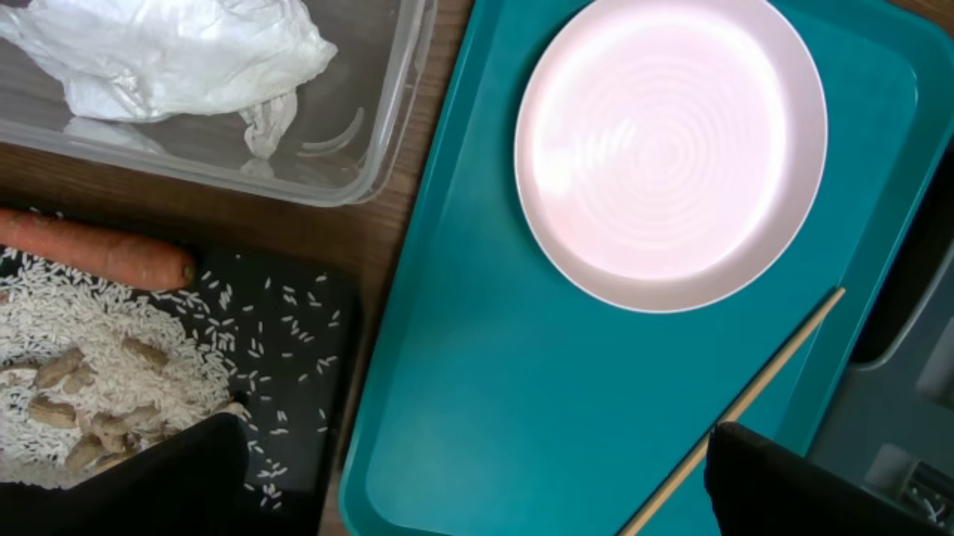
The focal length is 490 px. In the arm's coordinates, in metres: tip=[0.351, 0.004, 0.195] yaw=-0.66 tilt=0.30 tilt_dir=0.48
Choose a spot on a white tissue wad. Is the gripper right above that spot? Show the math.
White tissue wad: pixel (151, 60)
Where the gripper would land: (433, 265)
Offset right in the picture ≈ -0.129 m
Offset up in the picture ≈ 0.102 m
Picture right, in the arm's axes = (cos(yaw), sin(yaw)) = (cos(-0.66), sin(-0.66)) = (0.790, -0.613)
Picture up, in the arm's axes = (-sin(yaw), cos(yaw)) = (0.613, 0.790)
Move = offset right * picture right + offset up * picture up = -0.129 * (0.790, -0.613) + 0.102 * (0.613, 0.790) = (-0.039, 0.160) m
Goal = tip + move = (0.351, 0.004) + (-0.039, 0.160) = (0.312, 0.164) m
Length of the move = sqrt((-0.039)^2 + 0.160^2) = 0.165 m
Lined up (within 0.02 m)? 0.165 >= 0.02, so no
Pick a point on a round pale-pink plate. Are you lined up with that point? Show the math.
Round pale-pink plate: pixel (671, 149)
Where the gripper would land: (433, 265)
Offset right in the picture ≈ 0.142 m
Offset up in the picture ≈ 0.070 m
Picture right, in the arm's axes = (cos(yaw), sin(yaw)) = (cos(-0.66), sin(-0.66)) = (0.790, -0.613)
Picture up, in the arm's axes = (-sin(yaw), cos(yaw)) = (0.613, 0.790)
Move = offset right * picture right + offset up * picture up = 0.142 * (0.790, -0.613) + 0.070 * (0.613, 0.790) = (0.155, -0.032) m
Goal = tip + move = (0.351, 0.004) + (0.155, -0.032) = (0.506, -0.028) m
Length of the move = sqrt(0.155^2 + (-0.032)^2) = 0.158 m
Lined up (within 0.02 m)? 0.158 >= 0.02, so no
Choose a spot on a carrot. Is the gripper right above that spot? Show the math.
Carrot: pixel (130, 259)
Where the gripper would land: (433, 265)
Offset right in the picture ≈ -0.154 m
Offset up in the picture ≈ 0.009 m
Picture right, in the arm's axes = (cos(yaw), sin(yaw)) = (cos(-0.66), sin(-0.66)) = (0.790, -0.613)
Picture up, in the arm's axes = (-sin(yaw), cos(yaw)) = (0.613, 0.790)
Move = offset right * picture right + offset up * picture up = -0.154 * (0.790, -0.613) + 0.009 * (0.613, 0.790) = (-0.116, 0.102) m
Goal = tip + move = (0.351, 0.004) + (-0.116, 0.102) = (0.235, 0.106) m
Length of the move = sqrt((-0.116)^2 + 0.102^2) = 0.154 m
Lined up (within 0.02 m)? 0.154 >= 0.02, so no
